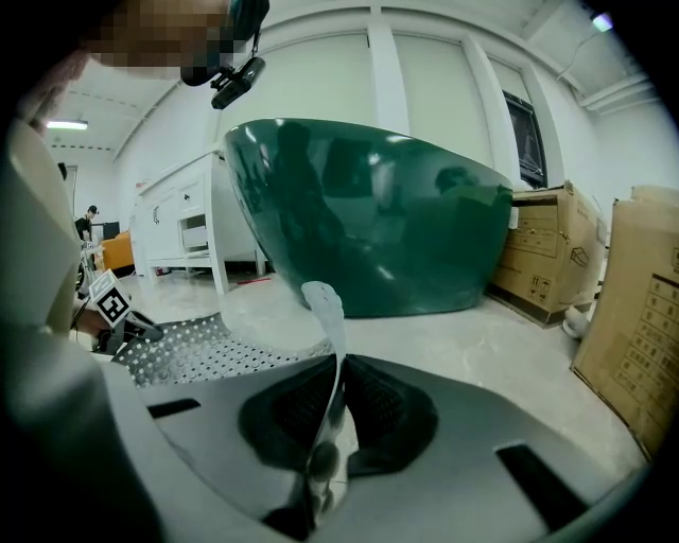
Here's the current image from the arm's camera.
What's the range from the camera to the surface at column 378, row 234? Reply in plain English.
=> Close to 15.7 inches.
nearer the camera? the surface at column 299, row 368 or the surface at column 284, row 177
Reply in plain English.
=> The surface at column 299, row 368 is in front.
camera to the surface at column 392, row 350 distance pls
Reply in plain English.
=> About 15.1 inches.
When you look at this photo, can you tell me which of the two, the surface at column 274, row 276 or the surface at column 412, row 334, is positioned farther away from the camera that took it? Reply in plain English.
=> The surface at column 274, row 276 is further.
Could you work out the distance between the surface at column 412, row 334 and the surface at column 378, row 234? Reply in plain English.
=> roughly 12.2 inches
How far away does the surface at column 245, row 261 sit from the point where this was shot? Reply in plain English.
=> That's 47.5 inches.
